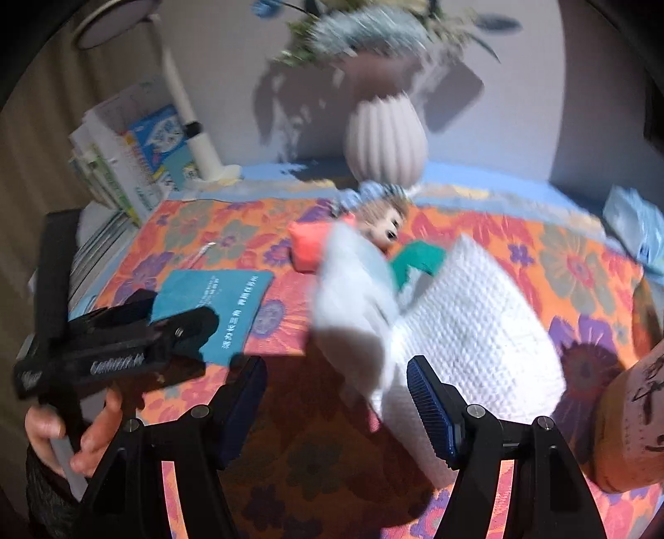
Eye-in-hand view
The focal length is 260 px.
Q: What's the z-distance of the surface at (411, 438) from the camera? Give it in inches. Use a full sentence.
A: Looking through the camera, the surface at (411, 438) is about 4.6 inches away.
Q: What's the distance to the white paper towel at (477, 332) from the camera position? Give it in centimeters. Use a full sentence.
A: The distance from the camera to the white paper towel at (477, 332) is 10.6 centimeters.
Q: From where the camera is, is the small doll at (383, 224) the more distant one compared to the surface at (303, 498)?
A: Yes.
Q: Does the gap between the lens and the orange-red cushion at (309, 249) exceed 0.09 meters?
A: Yes.
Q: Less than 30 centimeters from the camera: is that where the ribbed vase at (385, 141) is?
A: Yes.
